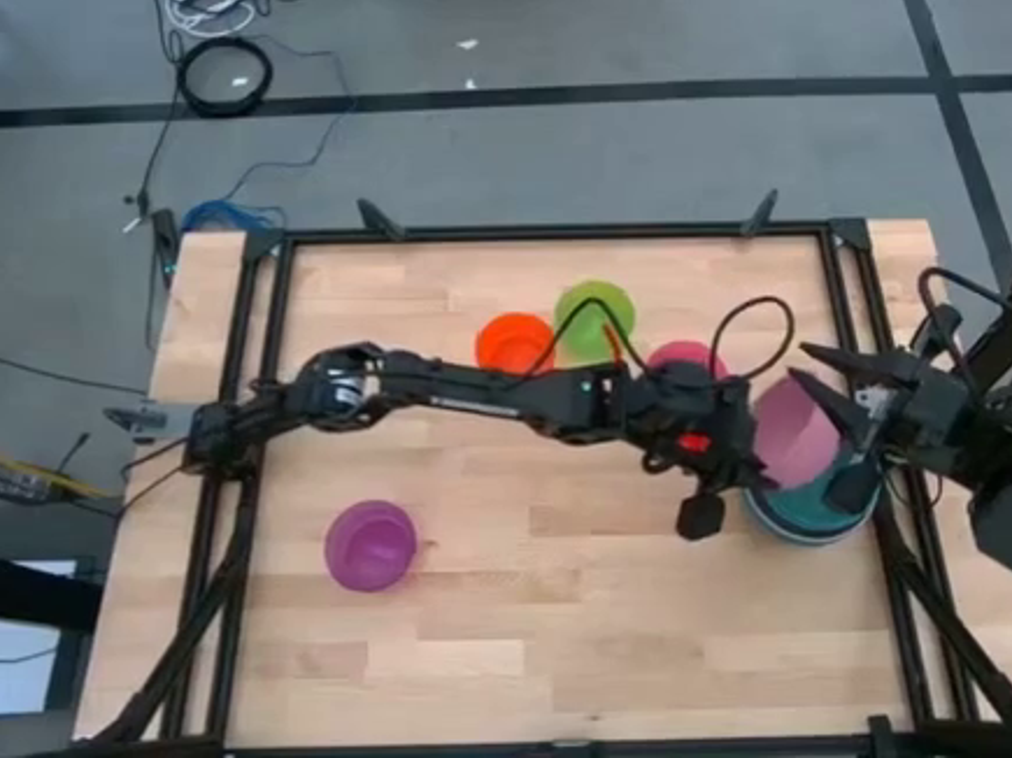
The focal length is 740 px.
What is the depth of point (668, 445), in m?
0.783
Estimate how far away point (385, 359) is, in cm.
73.7
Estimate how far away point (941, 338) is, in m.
0.572
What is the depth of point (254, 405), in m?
0.862
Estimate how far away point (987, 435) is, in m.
0.554
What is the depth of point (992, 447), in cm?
55.1
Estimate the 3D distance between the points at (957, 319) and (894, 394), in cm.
7.4
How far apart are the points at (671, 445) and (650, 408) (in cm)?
7.6
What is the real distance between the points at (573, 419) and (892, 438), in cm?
29.7
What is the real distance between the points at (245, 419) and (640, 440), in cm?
46.0
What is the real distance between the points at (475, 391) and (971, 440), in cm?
43.4
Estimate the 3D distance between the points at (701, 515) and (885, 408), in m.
0.234
